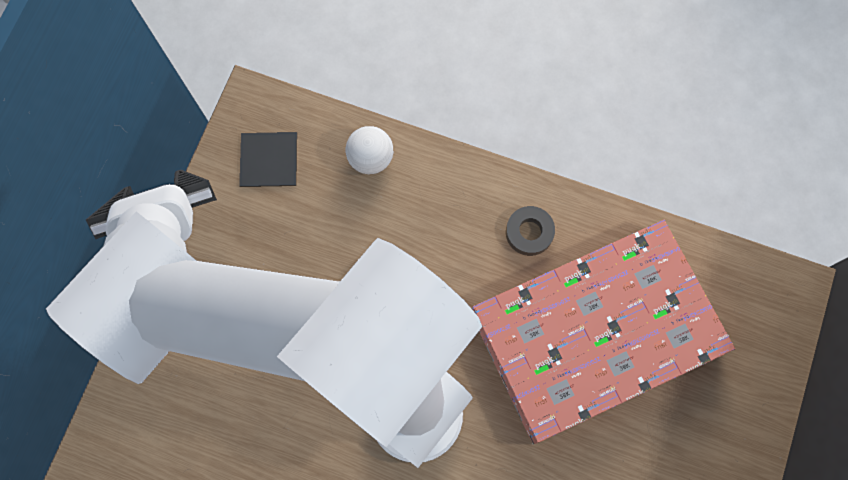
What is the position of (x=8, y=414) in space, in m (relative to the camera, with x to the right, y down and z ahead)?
(-0.617, 0.259, 1.303)

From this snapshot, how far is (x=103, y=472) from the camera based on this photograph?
1.15m

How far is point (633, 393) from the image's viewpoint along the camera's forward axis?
1114mm

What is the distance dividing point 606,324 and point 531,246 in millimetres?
150

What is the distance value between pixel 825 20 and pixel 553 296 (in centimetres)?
148.1

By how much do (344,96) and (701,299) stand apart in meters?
1.23

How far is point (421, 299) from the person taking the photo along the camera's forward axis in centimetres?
53.8

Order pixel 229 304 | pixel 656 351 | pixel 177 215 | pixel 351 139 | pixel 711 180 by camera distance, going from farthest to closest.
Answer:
pixel 711 180 → pixel 351 139 → pixel 656 351 → pixel 177 215 → pixel 229 304

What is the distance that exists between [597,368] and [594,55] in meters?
1.24

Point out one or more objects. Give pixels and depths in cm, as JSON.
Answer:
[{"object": "box", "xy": [600, 331], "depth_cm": 113.4}, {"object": "ball", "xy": [369, 150], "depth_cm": 119.4}]

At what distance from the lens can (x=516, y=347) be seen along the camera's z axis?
1130 millimetres

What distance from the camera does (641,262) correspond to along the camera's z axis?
3.796ft

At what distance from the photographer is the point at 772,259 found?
1.22 metres

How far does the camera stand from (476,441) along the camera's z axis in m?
1.16

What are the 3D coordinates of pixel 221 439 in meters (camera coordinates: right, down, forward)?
(-0.268, 0.264, 1.160)

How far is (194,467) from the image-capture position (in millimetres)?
1151

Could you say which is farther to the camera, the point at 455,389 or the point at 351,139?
the point at 351,139

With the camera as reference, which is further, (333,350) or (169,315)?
(169,315)
